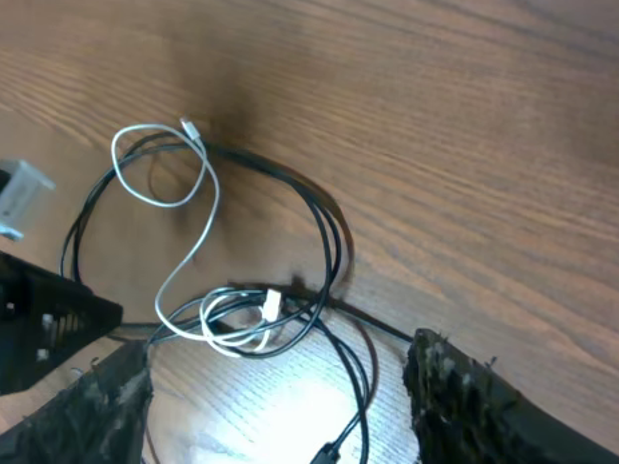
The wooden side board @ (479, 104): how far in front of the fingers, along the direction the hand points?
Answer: 266 millimetres ahead.
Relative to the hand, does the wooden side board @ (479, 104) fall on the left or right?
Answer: From what I can see, right.
